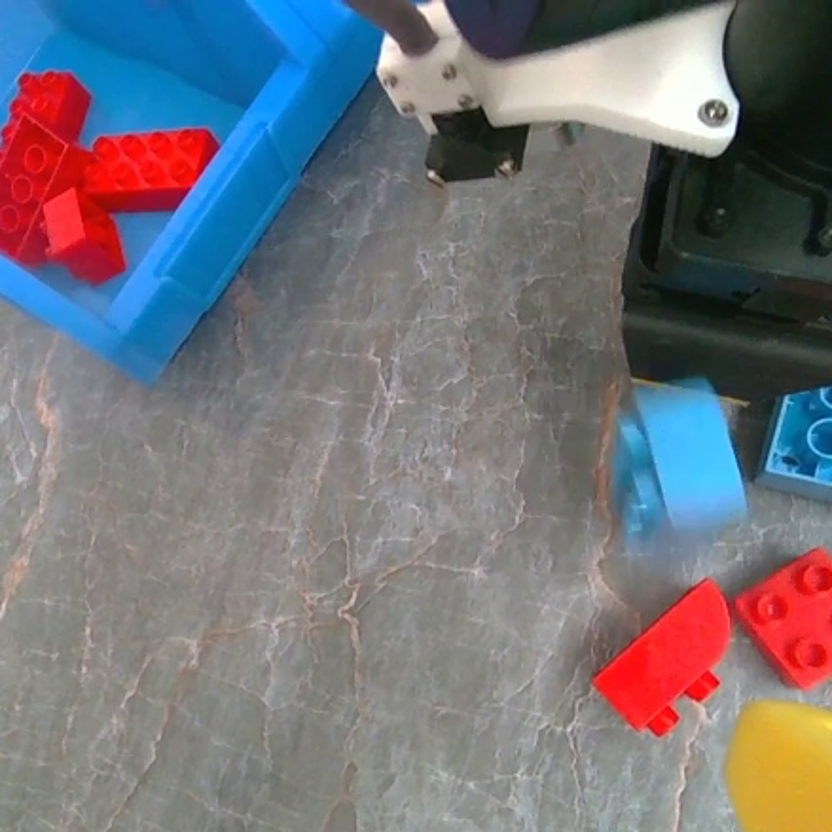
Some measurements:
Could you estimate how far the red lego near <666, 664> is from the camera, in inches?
8.8 in
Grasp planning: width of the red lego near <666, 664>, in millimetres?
28 mm
